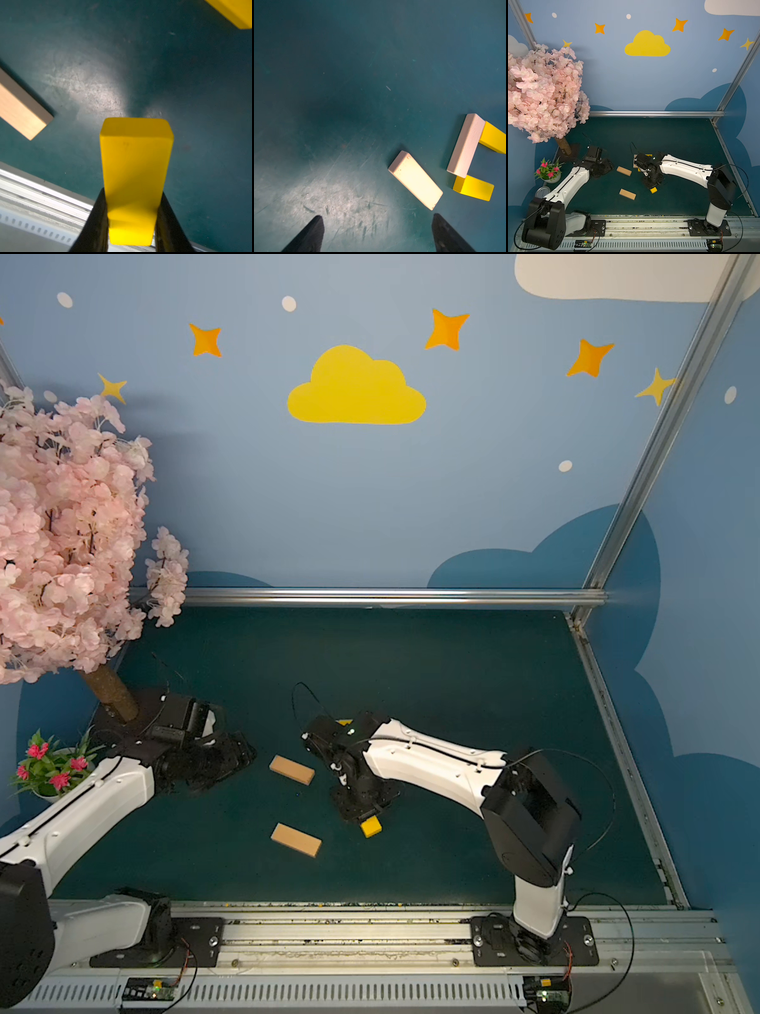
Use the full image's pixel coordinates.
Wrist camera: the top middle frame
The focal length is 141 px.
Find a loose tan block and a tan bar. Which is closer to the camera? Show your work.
Loose tan block: pixel (415, 179), depth: about 17.2 cm
Tan bar: pixel (465, 145), depth: about 20.0 cm
Depths: 17.2 < 20.0
Closer: loose tan block
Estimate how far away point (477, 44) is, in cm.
20.3
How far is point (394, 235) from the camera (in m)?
0.185
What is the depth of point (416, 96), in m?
0.171
